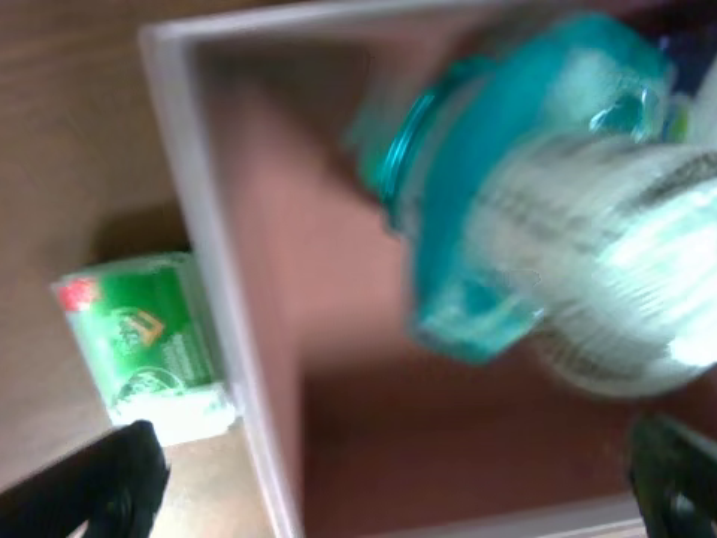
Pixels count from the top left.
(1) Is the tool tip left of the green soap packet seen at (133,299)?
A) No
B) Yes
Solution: A
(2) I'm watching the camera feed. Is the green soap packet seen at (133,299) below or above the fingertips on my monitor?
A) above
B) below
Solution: A
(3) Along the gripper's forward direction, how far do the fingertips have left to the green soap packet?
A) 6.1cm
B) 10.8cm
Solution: B
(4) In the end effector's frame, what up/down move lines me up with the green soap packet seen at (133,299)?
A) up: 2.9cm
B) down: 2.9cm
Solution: B
